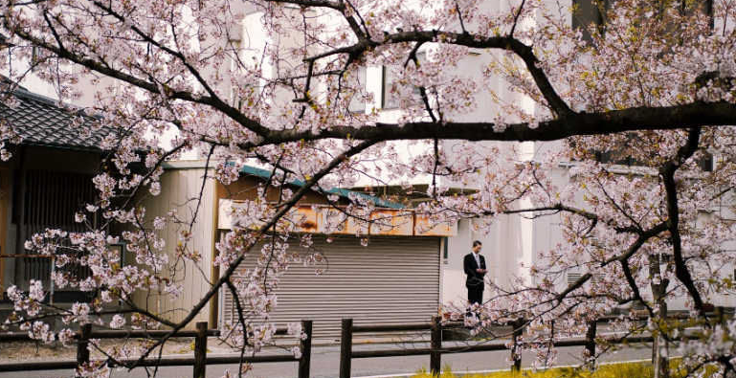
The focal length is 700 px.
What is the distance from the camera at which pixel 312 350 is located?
13619 millimetres

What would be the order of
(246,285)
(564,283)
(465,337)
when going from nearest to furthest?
(246,285)
(465,337)
(564,283)

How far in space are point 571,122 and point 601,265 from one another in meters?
2.55

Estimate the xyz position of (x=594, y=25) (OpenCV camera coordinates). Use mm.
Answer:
(4157, -2999, 12762)

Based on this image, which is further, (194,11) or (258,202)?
(194,11)

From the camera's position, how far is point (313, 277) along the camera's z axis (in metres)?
15.2

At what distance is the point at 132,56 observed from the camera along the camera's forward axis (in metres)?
6.74

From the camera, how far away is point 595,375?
934 cm

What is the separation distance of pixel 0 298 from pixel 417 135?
11.9m

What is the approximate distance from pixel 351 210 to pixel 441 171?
1.44m

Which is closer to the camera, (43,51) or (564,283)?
(43,51)

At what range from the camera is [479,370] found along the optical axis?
1115 centimetres

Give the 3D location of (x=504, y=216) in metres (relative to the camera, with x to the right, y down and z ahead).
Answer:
(4.16, 0.84, 21.17)

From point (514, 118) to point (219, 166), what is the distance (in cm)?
1313

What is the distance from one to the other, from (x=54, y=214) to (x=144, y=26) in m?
8.95

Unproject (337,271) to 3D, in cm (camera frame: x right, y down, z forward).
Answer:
(-69, 184, 1561)

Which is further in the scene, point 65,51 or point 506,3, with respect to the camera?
point 506,3

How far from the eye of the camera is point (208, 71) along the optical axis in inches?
743

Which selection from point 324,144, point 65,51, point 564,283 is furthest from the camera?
point 564,283

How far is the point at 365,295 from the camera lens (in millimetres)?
15982

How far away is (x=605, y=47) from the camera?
10887 mm

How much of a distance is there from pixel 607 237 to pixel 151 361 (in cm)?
585

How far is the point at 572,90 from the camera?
10.9m
